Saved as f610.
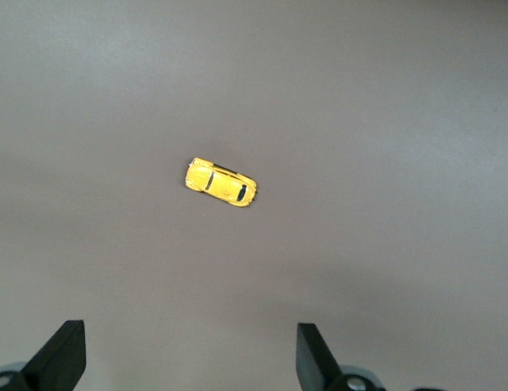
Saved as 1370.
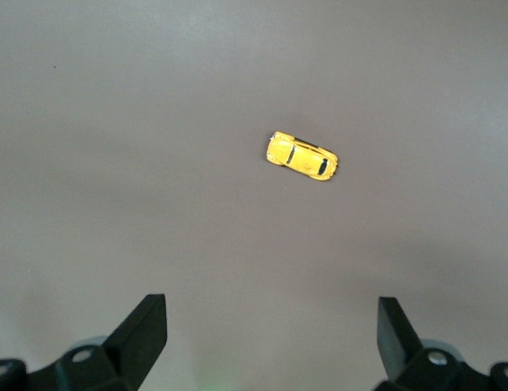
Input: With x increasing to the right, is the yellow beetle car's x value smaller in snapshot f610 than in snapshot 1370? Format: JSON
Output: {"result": "yes"}
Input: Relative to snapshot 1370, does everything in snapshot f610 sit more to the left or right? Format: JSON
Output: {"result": "left"}
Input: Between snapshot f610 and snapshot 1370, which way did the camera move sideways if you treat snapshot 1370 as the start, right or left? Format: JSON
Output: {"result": "right"}
